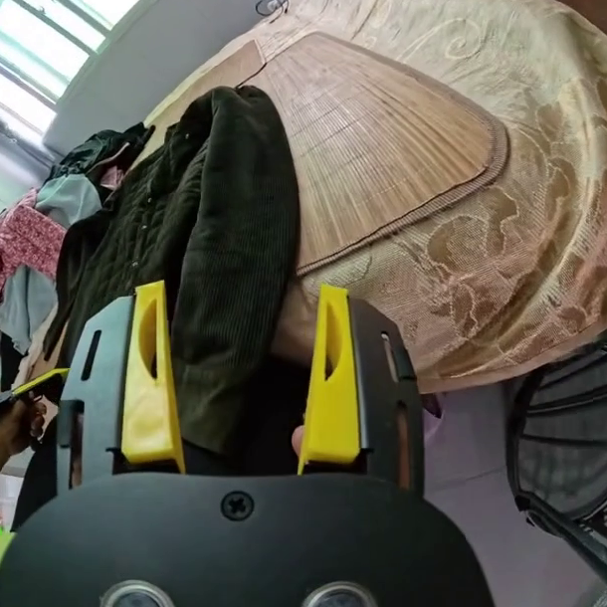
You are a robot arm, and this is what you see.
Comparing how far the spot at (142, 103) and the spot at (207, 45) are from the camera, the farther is the spot at (142, 103).
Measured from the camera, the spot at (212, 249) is 0.26m away.
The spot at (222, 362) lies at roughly 0.22m from the camera.
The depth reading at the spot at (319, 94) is 0.40m.
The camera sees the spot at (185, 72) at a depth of 1.60m.
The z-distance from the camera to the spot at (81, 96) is 1.45m.
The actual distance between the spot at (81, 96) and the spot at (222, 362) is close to 2.86m.
